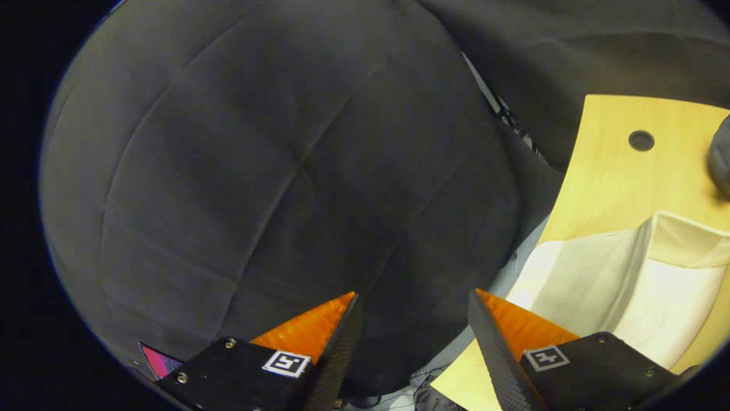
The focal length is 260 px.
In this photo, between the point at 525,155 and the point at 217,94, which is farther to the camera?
the point at 525,155

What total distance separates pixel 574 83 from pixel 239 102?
2.505 ft

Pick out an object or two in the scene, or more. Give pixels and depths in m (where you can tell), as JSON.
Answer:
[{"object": "table", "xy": [609, 177], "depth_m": 0.293}, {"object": "white storage box", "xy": [656, 287]}]

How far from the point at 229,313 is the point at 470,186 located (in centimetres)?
79.3

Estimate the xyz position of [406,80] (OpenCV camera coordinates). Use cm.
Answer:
(8.3, -33.0, 52.3)

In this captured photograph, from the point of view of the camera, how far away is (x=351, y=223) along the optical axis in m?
0.61

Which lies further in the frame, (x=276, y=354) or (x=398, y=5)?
(x=398, y=5)

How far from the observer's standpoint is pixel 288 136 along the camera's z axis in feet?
1.61

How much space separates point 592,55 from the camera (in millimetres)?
290

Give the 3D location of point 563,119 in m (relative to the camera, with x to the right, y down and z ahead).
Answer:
(0.559, -0.285, 0.534)

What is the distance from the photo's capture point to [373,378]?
91.5 centimetres

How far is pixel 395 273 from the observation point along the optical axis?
2.369 feet

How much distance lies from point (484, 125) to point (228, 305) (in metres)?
0.89

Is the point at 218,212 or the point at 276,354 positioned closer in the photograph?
the point at 276,354

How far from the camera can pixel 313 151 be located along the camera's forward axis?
521 mm

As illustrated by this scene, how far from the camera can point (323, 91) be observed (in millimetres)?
480

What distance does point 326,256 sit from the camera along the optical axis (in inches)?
24.19

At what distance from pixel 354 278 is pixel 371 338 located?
33.7cm
